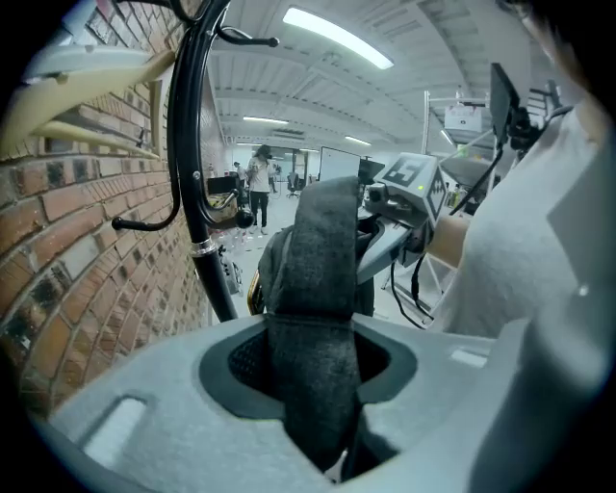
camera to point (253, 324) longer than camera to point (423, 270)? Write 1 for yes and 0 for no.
0
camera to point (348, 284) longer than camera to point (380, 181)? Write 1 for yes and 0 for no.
0
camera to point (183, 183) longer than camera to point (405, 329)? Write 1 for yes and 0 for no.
1
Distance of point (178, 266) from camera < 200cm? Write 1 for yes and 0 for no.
1
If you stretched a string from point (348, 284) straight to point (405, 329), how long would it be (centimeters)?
4.4
